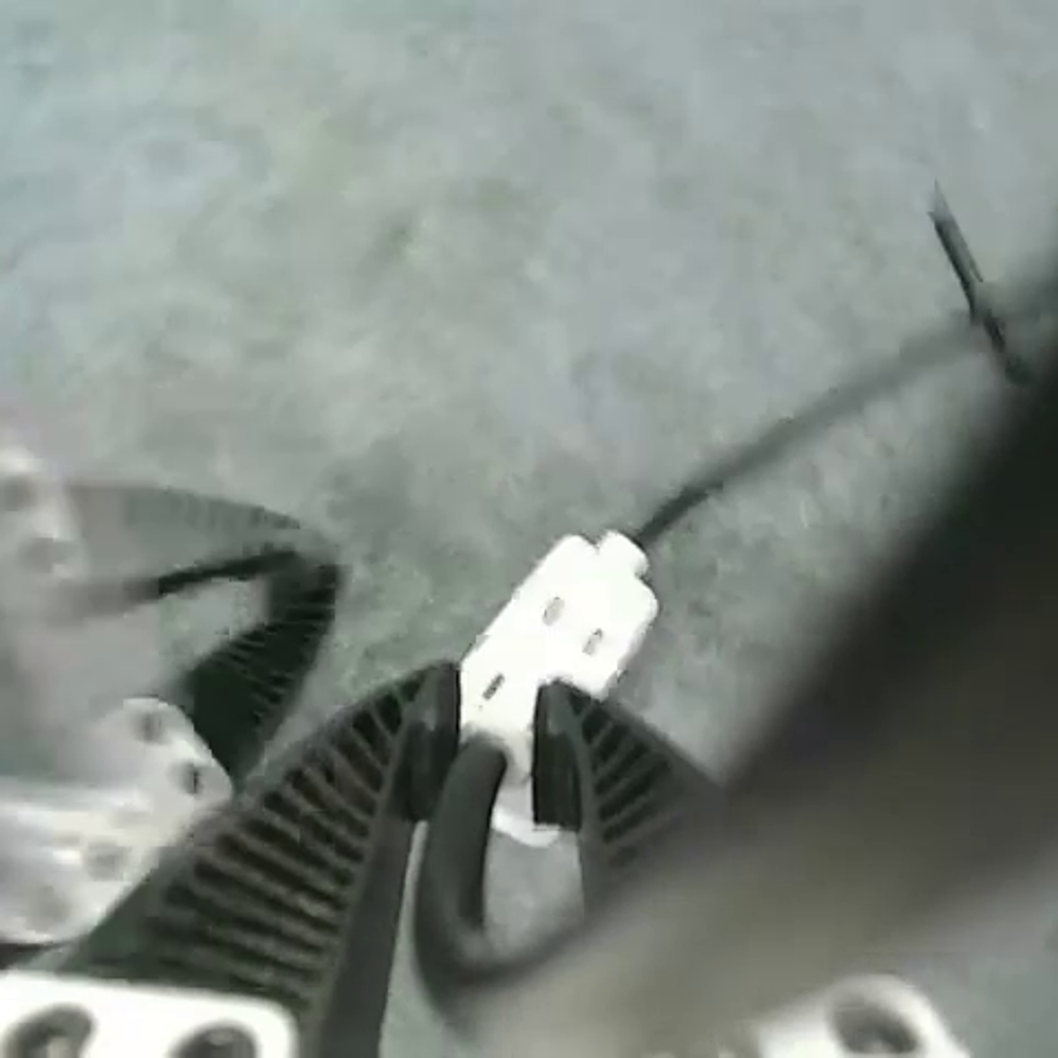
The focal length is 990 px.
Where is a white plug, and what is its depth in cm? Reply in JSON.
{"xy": [574, 622], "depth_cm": 23.2}
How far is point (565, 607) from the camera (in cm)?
23.3
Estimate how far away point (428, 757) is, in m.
0.111
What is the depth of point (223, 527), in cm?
19.0
